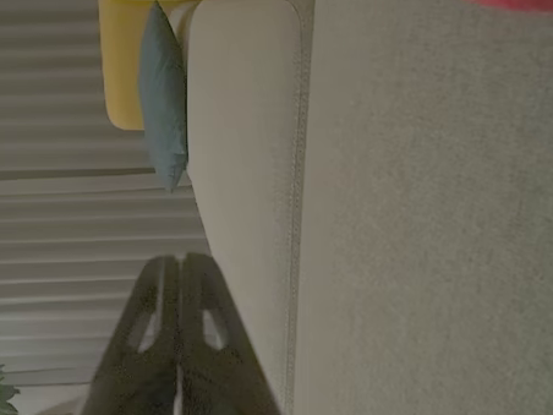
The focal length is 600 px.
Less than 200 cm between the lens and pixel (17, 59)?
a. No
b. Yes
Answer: a
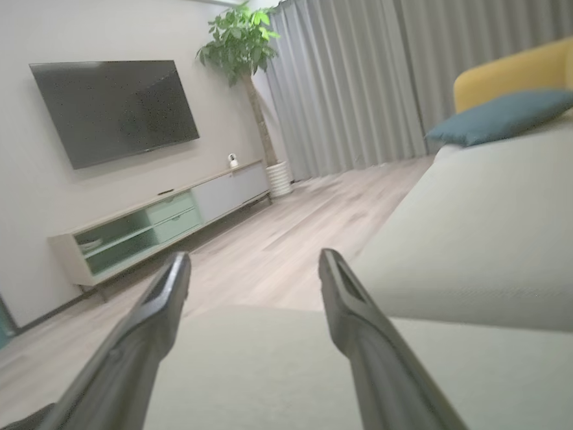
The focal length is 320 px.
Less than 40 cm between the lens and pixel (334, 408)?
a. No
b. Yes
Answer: b
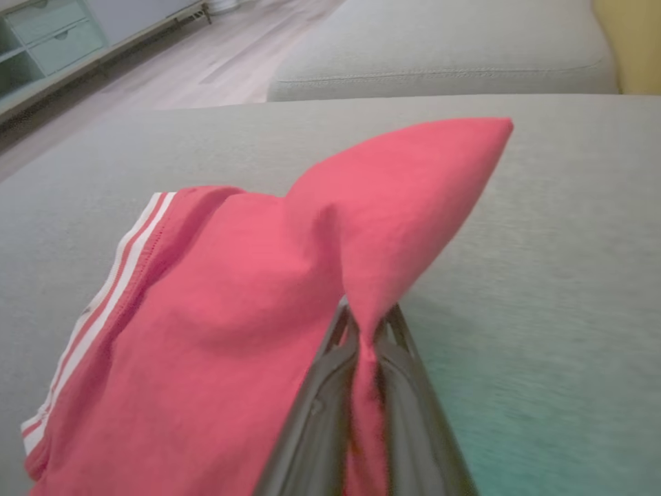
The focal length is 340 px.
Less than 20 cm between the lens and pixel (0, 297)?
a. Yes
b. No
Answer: b
